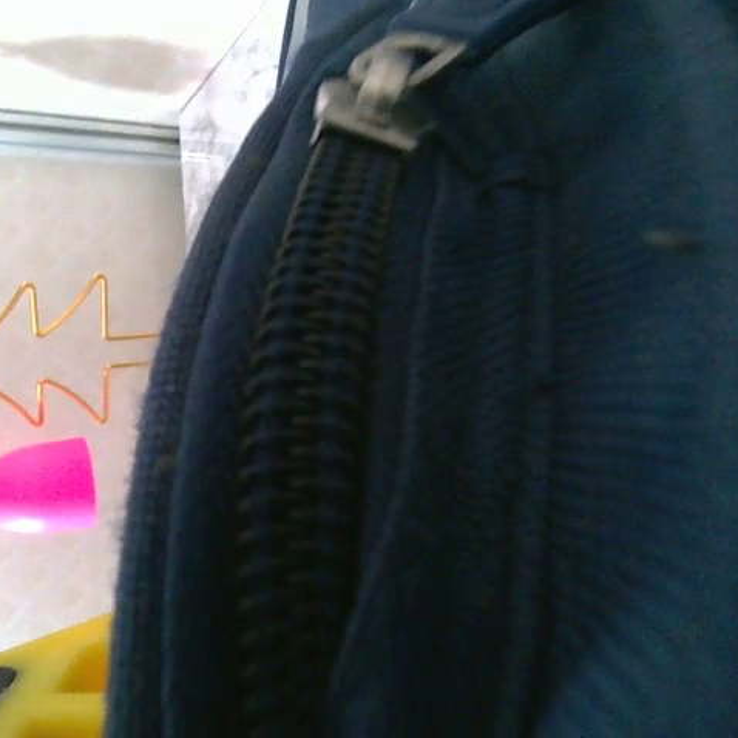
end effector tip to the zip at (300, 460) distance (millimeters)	28
